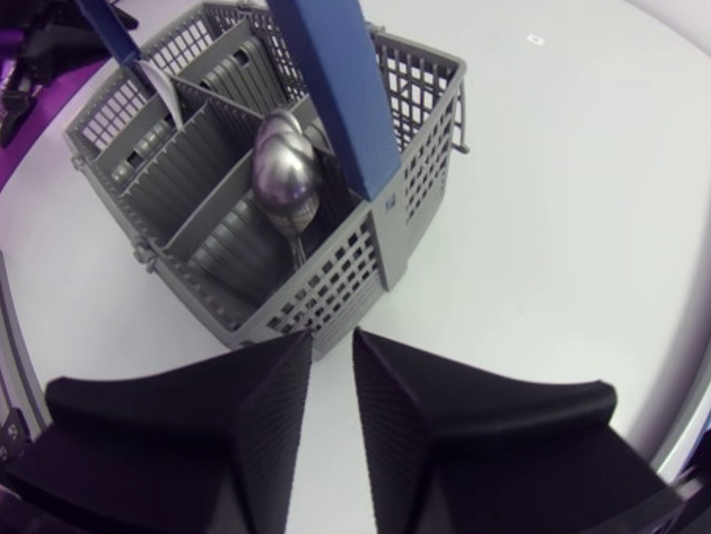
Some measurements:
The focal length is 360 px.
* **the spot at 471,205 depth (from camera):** 24 cm
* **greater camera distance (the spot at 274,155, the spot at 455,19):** the spot at 455,19
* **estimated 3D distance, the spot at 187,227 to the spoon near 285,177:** 5 cm
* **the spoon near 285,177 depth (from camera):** 13 cm
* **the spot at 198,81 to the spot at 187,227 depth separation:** 5 cm
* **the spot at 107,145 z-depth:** 17 cm
